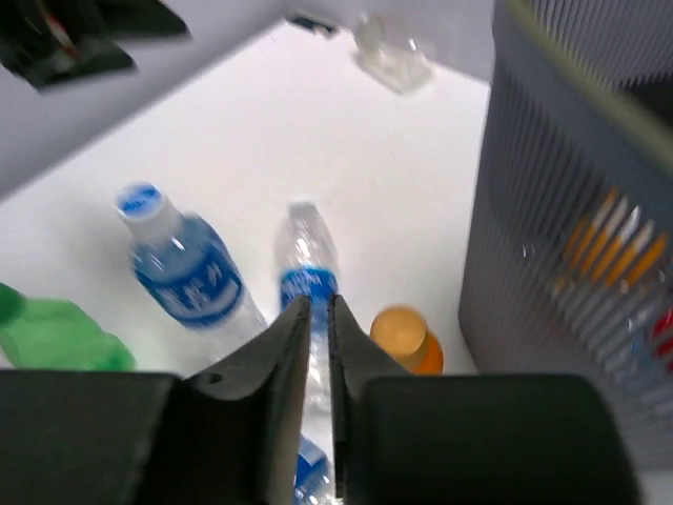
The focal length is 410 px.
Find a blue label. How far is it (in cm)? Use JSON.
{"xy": [200, 299], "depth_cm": 29.3}
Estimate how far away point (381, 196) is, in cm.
50.6
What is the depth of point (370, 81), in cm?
63.7
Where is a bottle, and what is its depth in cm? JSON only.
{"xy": [183, 263], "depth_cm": 27.1}
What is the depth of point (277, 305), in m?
0.436
